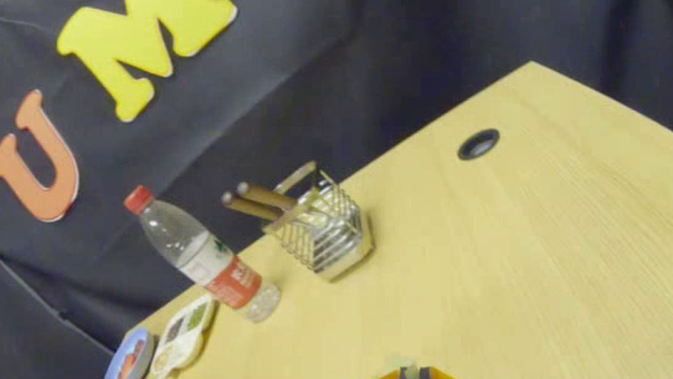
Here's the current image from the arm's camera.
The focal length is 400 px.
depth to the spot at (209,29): 69.4 centimeters
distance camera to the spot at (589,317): 18.6 centimeters
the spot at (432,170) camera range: 47.1 centimeters
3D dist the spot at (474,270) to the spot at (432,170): 20.5 centimeters
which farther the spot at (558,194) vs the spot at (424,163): the spot at (424,163)
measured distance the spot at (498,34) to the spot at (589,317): 66.1 centimeters
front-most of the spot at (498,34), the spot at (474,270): the spot at (474,270)
